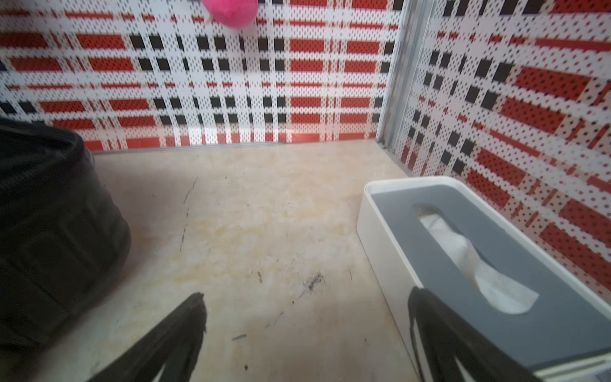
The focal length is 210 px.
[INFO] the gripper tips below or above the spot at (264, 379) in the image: above
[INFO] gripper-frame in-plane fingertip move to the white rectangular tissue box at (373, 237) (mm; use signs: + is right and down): 72, 58
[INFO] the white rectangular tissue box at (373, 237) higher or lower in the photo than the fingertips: higher
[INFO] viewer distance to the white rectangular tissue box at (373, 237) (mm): 229
